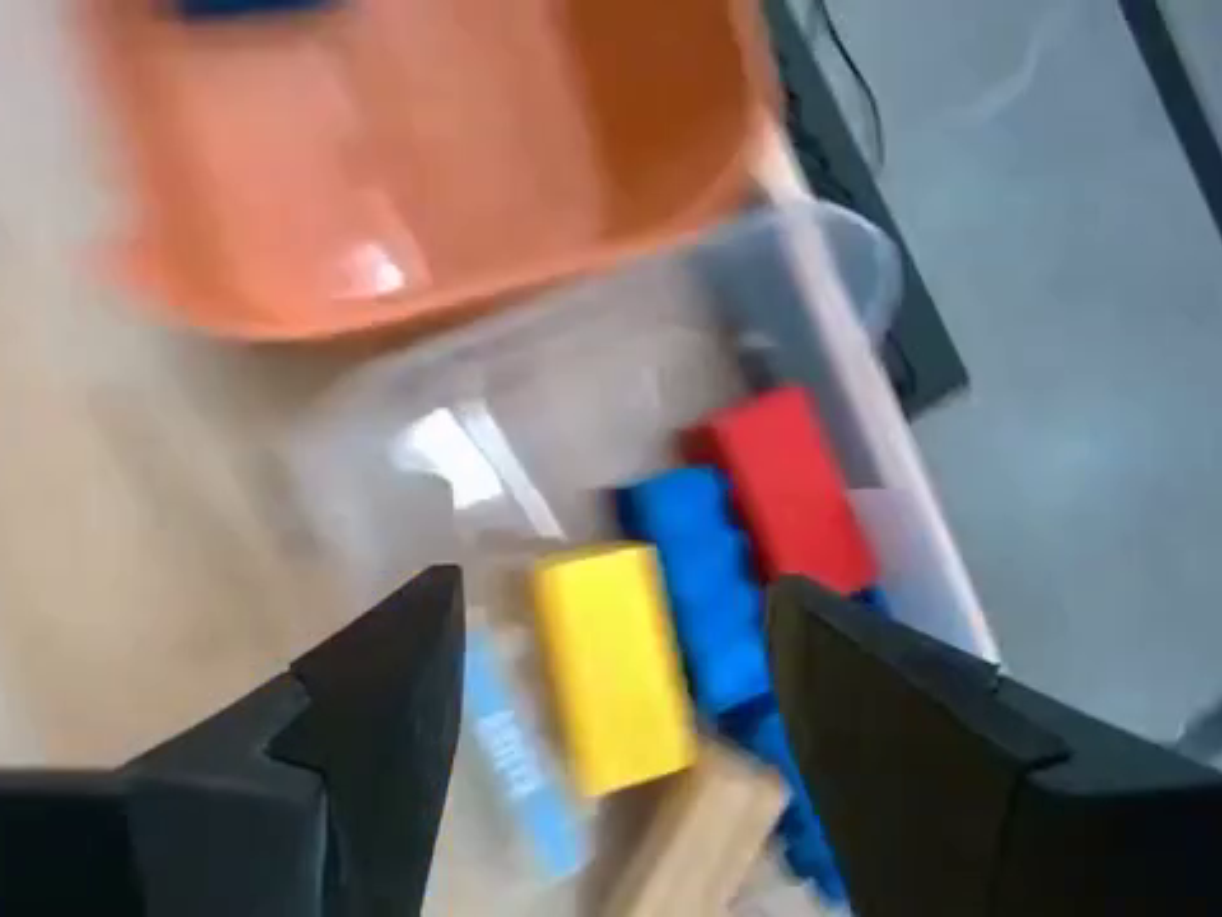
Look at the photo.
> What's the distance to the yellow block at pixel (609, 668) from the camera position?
Roughly 20.8 cm
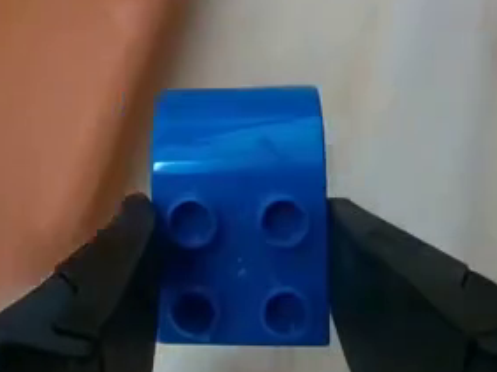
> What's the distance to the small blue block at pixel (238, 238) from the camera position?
Roughly 9.9 cm
